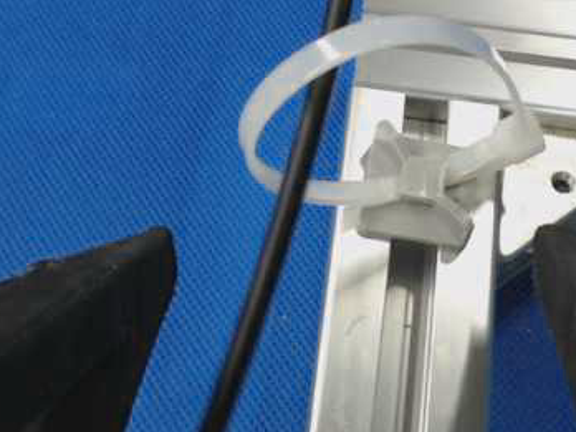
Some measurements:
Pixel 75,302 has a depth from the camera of 11.8 cm.
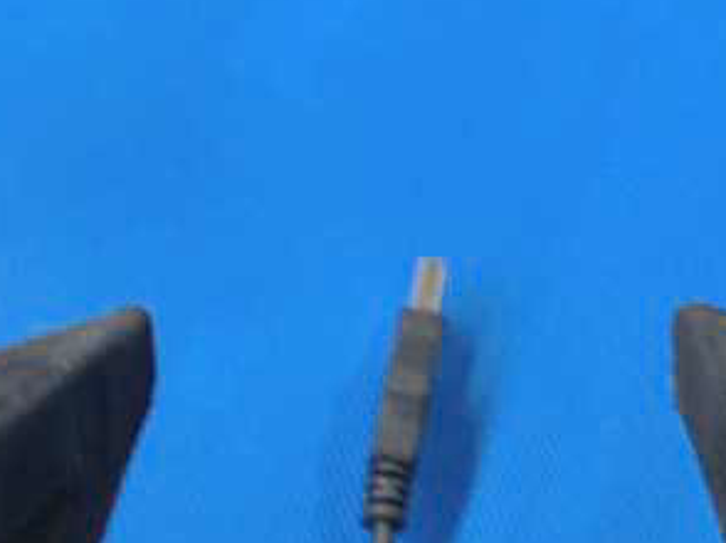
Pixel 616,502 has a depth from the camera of 25.2 cm.
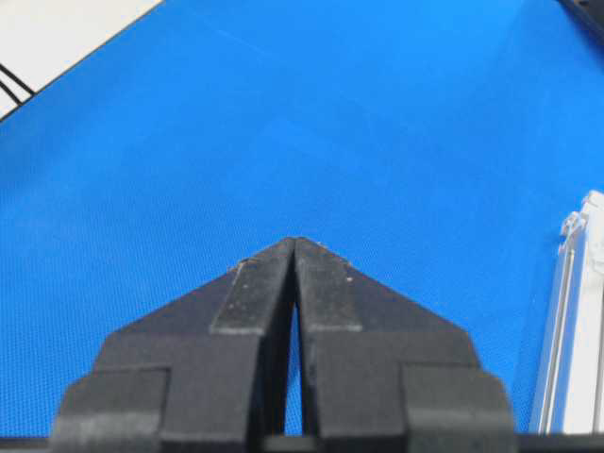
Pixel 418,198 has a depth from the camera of 32.4 cm.
